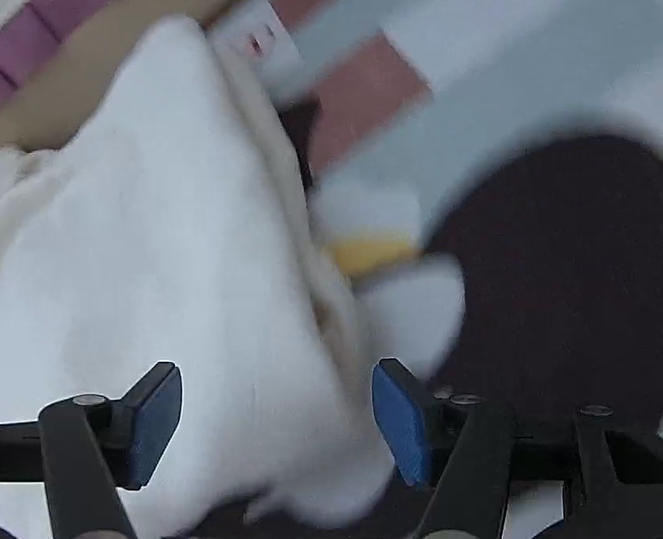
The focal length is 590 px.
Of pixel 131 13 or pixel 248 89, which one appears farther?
pixel 131 13

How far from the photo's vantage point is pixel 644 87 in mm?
200

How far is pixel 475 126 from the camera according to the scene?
240 mm

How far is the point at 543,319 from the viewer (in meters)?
0.188

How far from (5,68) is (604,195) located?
17.46 inches

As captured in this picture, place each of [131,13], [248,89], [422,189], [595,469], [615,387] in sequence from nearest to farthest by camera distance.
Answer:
[595,469]
[615,387]
[422,189]
[248,89]
[131,13]

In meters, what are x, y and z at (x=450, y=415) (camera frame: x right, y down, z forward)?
(0.021, 0.026, 0.102)

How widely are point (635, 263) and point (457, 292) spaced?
0.065 metres

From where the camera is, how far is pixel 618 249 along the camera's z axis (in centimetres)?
18.2

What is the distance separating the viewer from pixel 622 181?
0.628 ft

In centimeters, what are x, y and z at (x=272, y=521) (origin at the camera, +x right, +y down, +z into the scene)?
(-2.0, 9.2, 20.4)

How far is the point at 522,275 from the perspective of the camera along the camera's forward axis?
0.199 meters

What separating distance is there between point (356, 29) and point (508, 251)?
18.1 centimetres

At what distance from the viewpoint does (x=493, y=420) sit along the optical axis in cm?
9.2

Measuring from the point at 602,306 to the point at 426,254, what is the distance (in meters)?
0.073

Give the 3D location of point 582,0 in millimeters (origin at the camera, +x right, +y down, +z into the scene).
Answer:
(117, -120, 236)

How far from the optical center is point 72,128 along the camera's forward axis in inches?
18.65

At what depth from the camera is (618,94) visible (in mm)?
206

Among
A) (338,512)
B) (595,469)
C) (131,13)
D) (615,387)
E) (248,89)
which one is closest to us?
(595,469)

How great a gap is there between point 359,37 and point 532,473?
278 millimetres

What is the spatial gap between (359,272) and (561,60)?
12.4 centimetres

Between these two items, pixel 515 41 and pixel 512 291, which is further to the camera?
pixel 515 41

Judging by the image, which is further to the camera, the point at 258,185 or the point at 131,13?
the point at 131,13
